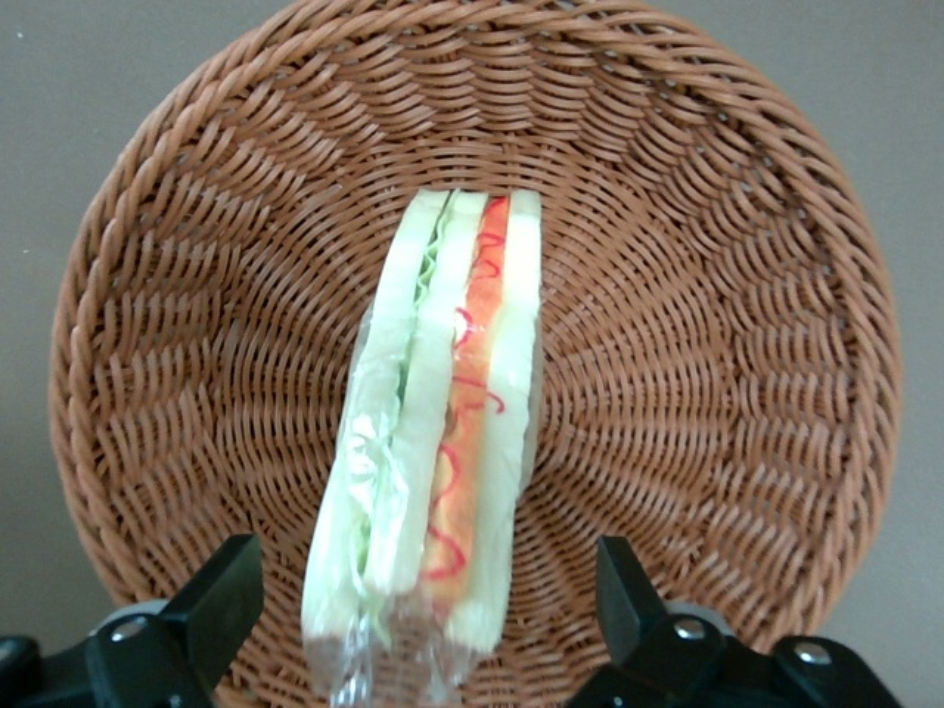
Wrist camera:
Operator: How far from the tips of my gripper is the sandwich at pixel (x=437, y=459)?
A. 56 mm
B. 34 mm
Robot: B.
